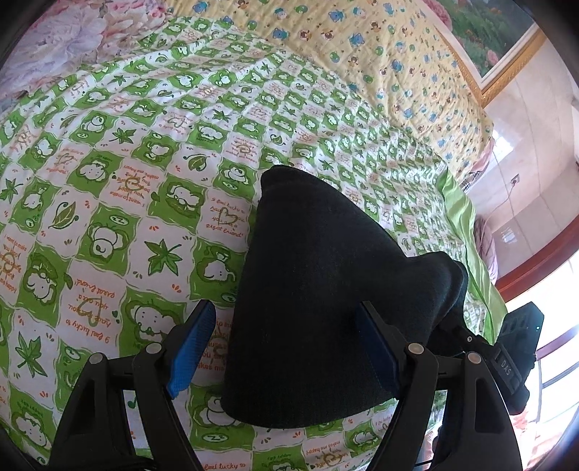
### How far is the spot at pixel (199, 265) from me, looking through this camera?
Close to 5.5 inches.

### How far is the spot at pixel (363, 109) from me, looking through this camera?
Close to 17.5 inches.

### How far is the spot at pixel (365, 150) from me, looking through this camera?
Close to 16.2 inches.

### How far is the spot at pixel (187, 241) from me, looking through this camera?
Close to 5.6 inches.

